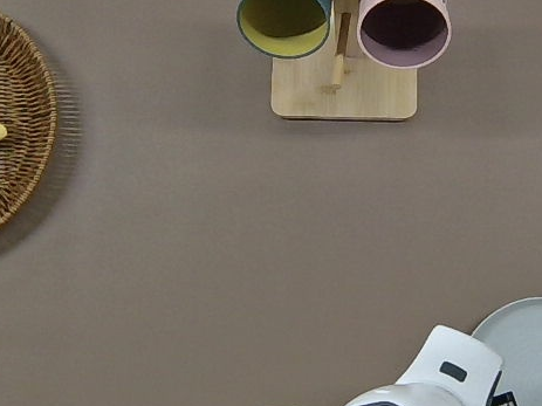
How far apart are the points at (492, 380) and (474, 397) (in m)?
0.019
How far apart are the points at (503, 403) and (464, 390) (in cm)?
12.6
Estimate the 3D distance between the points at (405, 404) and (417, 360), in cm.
13.1
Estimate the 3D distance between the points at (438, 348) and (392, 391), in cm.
11.7
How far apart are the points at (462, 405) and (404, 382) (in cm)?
5.1
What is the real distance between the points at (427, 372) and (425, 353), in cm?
1.6
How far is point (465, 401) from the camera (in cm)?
63.5
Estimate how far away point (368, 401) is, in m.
0.528
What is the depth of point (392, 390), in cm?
54.7
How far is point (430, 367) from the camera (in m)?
0.652
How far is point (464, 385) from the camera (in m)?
0.641
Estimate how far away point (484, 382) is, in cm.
64.0
